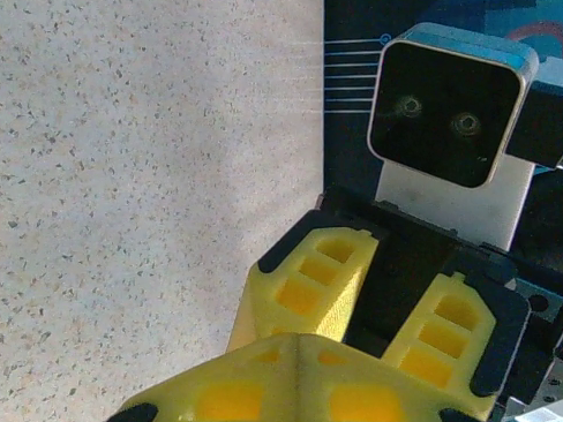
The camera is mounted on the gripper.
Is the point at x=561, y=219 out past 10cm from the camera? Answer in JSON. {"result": true}
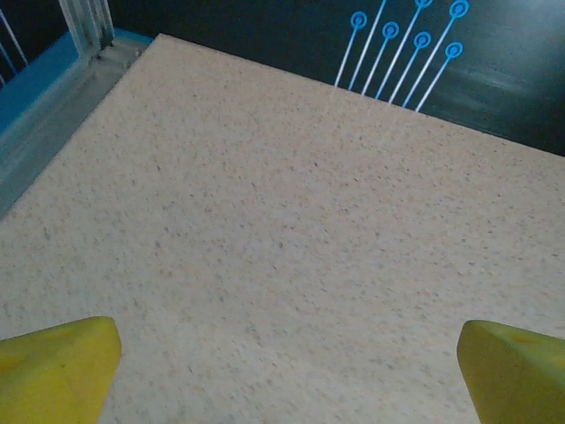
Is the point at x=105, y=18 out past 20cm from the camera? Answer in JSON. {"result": true}
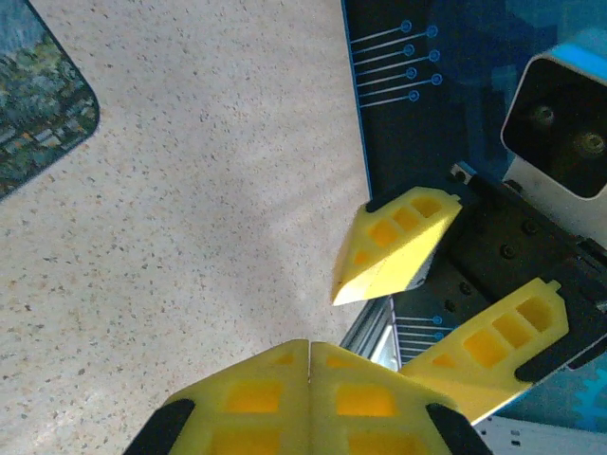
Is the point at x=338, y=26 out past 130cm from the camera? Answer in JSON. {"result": false}
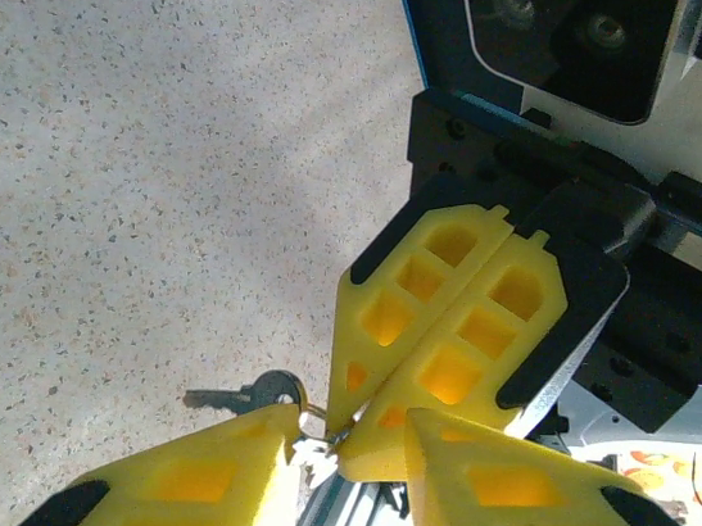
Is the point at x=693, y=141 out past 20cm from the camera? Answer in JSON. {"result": false}
